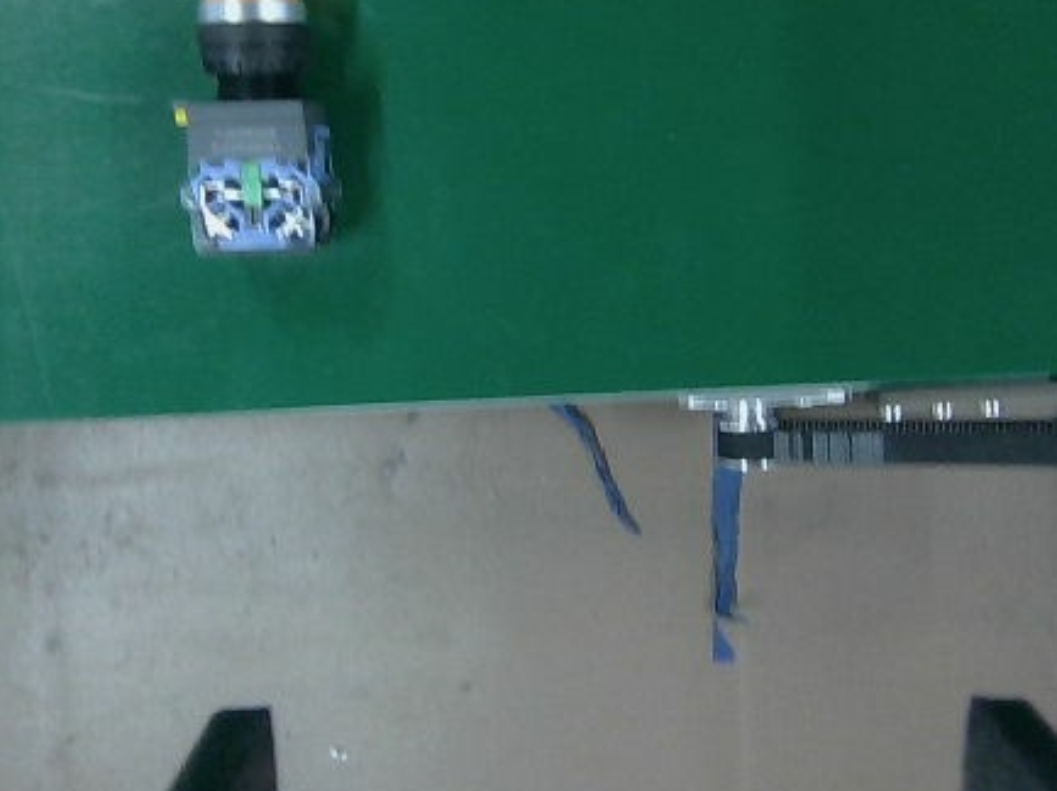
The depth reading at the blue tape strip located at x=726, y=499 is 401 mm.
